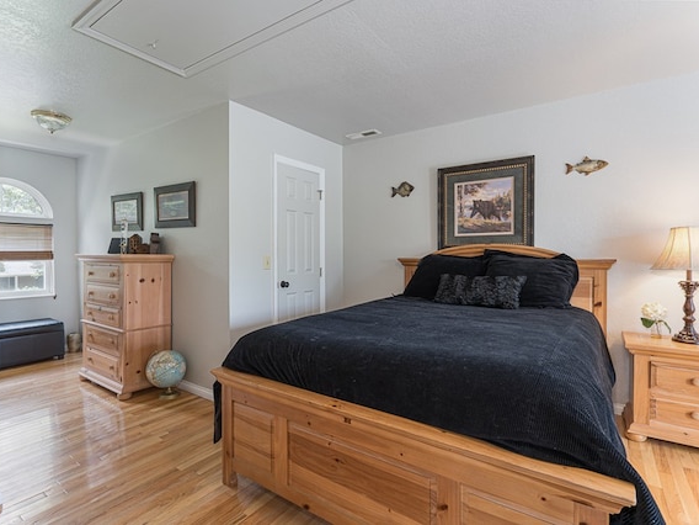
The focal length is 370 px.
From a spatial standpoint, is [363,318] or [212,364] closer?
[363,318]

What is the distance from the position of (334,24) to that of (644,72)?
7.31 ft

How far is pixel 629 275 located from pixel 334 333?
249cm

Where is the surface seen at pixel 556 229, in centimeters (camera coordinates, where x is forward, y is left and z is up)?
(315, -174, 27)

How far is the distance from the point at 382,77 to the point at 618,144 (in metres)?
1.91

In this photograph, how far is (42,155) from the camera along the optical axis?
447cm

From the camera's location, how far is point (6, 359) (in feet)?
12.2

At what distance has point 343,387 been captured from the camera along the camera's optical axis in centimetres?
154

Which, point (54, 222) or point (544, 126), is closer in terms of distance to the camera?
point (544, 126)

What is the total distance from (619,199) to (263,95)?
9.49 feet

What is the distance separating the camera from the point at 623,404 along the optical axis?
9.52ft

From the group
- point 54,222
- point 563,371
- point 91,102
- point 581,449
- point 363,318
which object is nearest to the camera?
point 581,449

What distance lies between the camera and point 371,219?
13.5 ft

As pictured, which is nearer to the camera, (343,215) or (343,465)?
(343,465)

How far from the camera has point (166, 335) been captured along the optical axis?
343cm

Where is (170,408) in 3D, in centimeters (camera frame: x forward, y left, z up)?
(292, 146, -118)

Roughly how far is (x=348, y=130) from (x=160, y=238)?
218cm

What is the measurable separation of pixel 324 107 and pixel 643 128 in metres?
2.46

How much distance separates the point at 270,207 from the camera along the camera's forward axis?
3380 millimetres

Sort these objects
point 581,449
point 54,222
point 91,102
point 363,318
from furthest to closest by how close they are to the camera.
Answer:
point 54,222 > point 91,102 > point 363,318 > point 581,449

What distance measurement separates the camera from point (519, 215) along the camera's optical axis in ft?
10.8

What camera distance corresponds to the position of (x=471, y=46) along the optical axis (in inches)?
88.2

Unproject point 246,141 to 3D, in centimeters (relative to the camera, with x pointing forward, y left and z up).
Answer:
(315, 90, 105)
